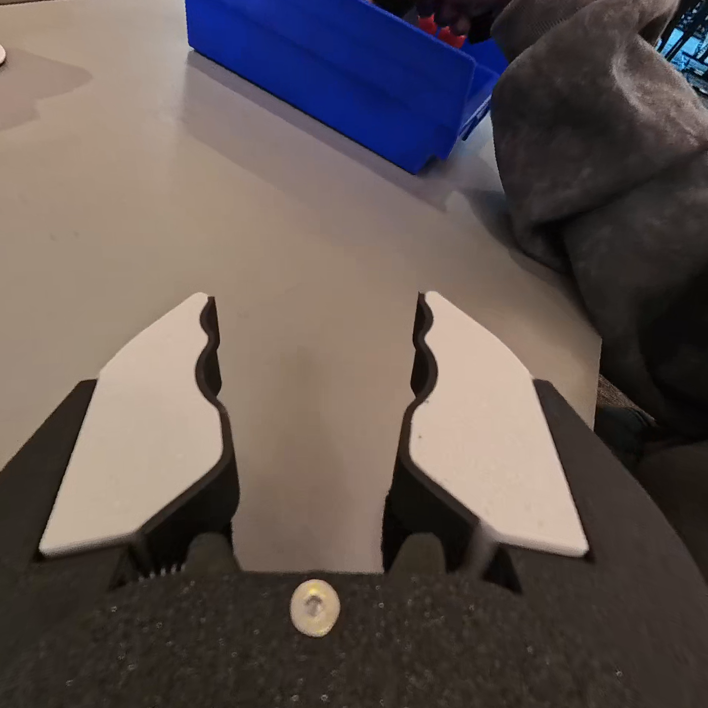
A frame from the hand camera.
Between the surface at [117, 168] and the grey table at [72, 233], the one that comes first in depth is the grey table at [72, 233].
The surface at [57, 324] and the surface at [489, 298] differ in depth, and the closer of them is the surface at [57, 324].
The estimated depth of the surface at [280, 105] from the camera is 36.5 centimeters.
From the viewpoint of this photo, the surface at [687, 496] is 27.8 centimeters away.
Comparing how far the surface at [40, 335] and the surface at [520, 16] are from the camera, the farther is the surface at [520, 16].
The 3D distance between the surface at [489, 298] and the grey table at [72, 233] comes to 27.4 centimeters.
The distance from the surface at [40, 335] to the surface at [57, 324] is 0.9 centimeters.
